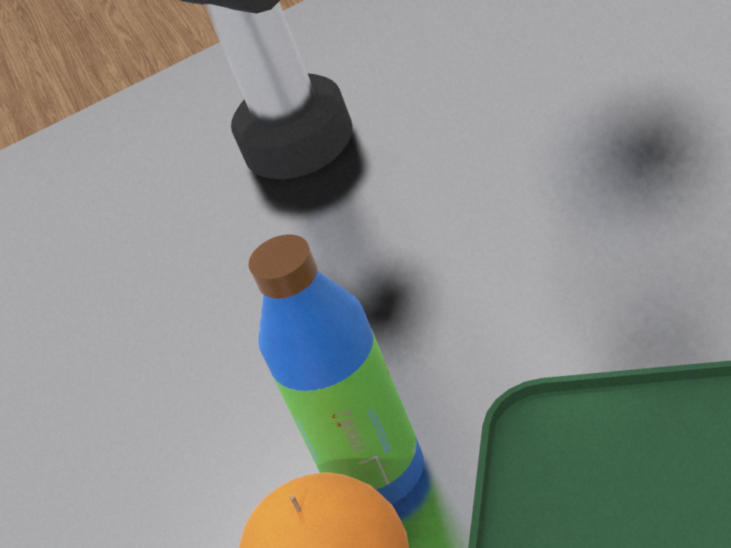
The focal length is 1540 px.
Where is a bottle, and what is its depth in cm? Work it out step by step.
Pixel: (332, 371)
Endpoints: (281, 392), (380, 350)
Size in pixels = sqrt((380 - 281)**2 + (392 - 350)**2) = 108 px
Real size ~ 5.3 cm
Distance from the camera = focal length * real size / size in pixels = 1540 * 5.3 / 108 = 75.6 cm
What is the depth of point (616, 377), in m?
0.808
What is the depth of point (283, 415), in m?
0.873
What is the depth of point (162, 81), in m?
1.171
